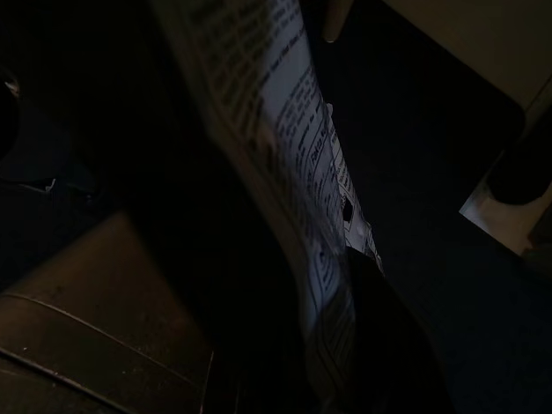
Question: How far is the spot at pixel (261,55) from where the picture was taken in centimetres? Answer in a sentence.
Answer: The range from the camera to the spot at pixel (261,55) is 4.8 centimeters.

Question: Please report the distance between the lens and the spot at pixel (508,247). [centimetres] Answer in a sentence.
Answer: Seen from the camera, the spot at pixel (508,247) lies at a depth of 60.9 centimeters.

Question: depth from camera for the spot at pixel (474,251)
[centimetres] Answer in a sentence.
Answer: From where the picture was taken, the spot at pixel (474,251) is about 61.5 centimeters away.

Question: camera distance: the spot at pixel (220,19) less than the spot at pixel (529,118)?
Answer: Yes.

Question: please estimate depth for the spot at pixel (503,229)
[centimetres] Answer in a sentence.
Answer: From the viewpoint of this photo, the spot at pixel (503,229) is 60.9 centimeters away.

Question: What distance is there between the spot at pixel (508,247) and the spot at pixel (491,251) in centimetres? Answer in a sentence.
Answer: Between the spot at pixel (508,247) and the spot at pixel (491,251), the distance is 2.9 centimeters.

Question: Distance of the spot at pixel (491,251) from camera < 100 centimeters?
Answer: Yes.

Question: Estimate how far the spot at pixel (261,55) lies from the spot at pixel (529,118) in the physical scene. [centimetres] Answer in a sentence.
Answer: The actual distance between the spot at pixel (529,118) and the spot at pixel (261,55) is close to 74.2 centimeters.

